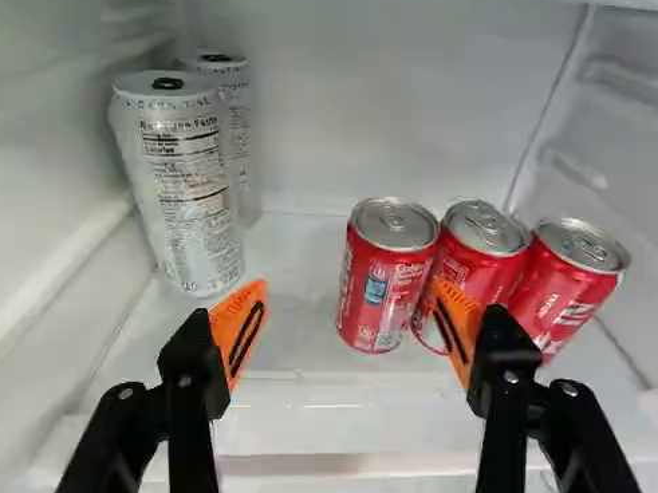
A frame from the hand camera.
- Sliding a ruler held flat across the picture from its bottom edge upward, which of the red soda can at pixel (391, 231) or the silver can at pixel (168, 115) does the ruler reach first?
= the red soda can
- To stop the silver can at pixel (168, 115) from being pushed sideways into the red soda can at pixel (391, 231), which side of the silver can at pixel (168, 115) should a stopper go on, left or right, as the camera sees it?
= right
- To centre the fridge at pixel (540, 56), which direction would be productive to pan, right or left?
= right
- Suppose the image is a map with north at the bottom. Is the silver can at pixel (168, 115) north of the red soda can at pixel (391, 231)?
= no
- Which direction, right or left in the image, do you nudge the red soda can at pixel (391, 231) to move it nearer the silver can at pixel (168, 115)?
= left
